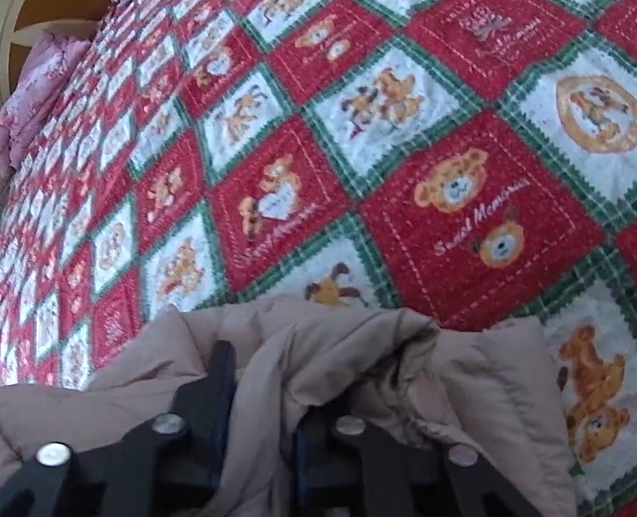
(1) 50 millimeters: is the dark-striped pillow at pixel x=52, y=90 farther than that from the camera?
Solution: dark-striped pillow not visible
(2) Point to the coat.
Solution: x=325, y=351
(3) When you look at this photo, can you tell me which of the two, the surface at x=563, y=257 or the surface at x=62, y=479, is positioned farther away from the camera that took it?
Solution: the surface at x=563, y=257
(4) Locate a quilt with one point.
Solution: x=478, y=137
